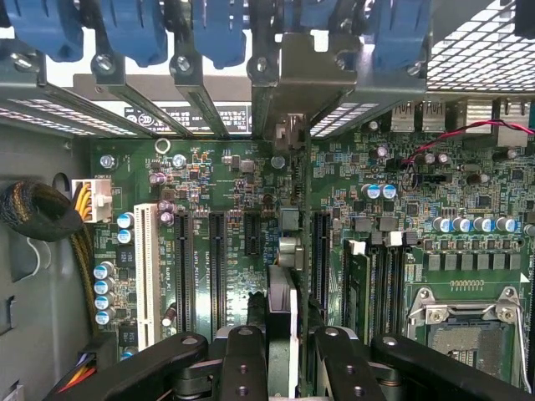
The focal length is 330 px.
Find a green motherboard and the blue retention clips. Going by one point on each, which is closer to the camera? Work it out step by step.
Green motherboard: pixel (210, 180), depth ≈ 19.6 cm
Blue retention clips: pixel (216, 30), depth ≈ 7.4 cm
Depths: 7.4 < 19.6
Closer to the camera: blue retention clips
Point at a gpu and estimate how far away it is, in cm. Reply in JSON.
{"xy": [282, 304], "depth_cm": 12.7}
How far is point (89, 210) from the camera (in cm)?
17.0
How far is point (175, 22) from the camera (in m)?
0.079
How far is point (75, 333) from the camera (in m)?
0.186
